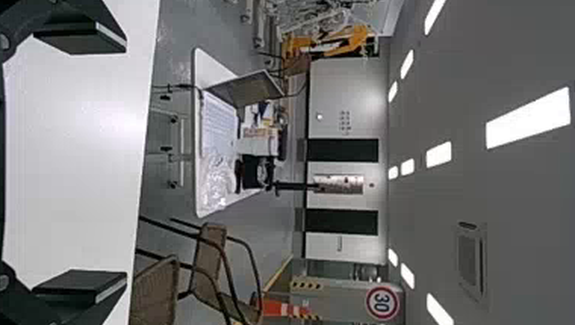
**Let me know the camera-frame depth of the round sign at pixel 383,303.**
446cm

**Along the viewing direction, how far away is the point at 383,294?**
446cm

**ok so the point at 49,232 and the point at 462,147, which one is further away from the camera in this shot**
the point at 462,147

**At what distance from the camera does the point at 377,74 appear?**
1037cm

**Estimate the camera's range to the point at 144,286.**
135cm

